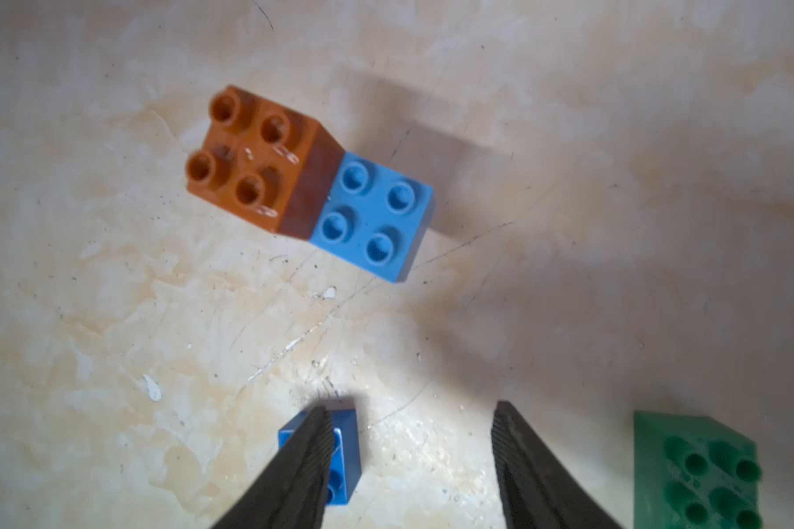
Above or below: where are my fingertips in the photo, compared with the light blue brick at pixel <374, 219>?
In the photo, the fingertips are below the light blue brick at pixel <374, 219>.
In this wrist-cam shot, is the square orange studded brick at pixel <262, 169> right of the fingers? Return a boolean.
false
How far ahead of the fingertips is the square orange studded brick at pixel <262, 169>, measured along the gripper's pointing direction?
Estimated 1.9cm.
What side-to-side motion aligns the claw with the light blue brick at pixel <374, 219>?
1.1cm to the left to line up with the light blue brick at pixel <374, 219>.
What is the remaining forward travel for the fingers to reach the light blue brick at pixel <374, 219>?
Roughly 2.9cm ahead of the tips.
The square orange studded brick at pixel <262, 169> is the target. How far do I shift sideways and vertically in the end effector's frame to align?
In the gripper's own frame, pointing the fingers straight at the square orange studded brick at pixel <262, 169> calls for a shift of 4.0cm to the left and 7.2cm up.
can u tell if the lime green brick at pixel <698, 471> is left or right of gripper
From what I can see, right.
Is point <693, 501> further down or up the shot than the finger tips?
Point <693, 501> is further down in the shot.
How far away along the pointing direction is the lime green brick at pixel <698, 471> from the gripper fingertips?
The lime green brick at pixel <698, 471> is 0.6cm ahead.
